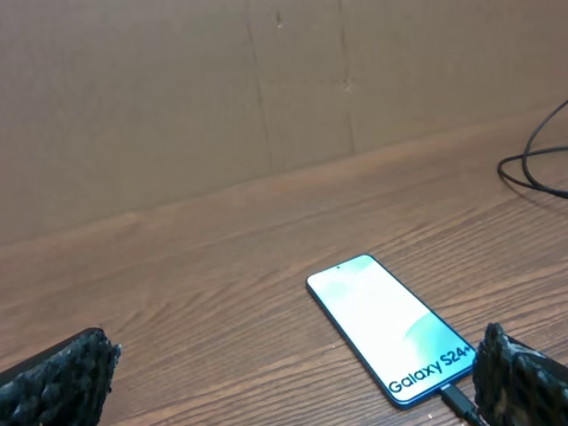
Point (59, 388) or the brown cardboard wall located at (156, 95): which one is nearer the camera? Reply in plain English. -> For point (59, 388) versus the brown cardboard wall located at (156, 95), closer to the camera is point (59, 388).
Point (349, 204) or point (495, 214): which one is nearer the camera? Reply in plain English. -> For point (349, 204) versus point (495, 214), closer to the camera is point (495, 214).
Point (161, 62) or point (492, 292): which one is nearer the camera? Reply in plain English. -> For point (161, 62) versus point (492, 292), closer to the camera is point (492, 292).
What is the distance between point (495, 214) and the brown cardboard wall located at (156, 95), measured point to point? A rough figure will do. Reply in plain English. -> distance from point (495, 214) to the brown cardboard wall located at (156, 95) is roughly 474 mm
What depth would a depth sensor at the camera report for point (352, 56)? A rough figure will do. Reply in plain English. -> The range from the camera to point (352, 56) is 604 mm.
Checking: how far is point (349, 204) from point (161, 62)? A rough figure will do. Reply in plain English. -> In the real scene, point (349, 204) and point (161, 62) are separated by 326 mm, point to point.
Does point (194, 225) sit beyond the 900 mm mark from the camera? Return a boolean. -> false
Give an estimate of the distance between point (59, 388) and point (194, 225). A rough figure will do. Reply in plain English. -> As the crow flies, point (59, 388) to point (194, 225) is 461 mm.
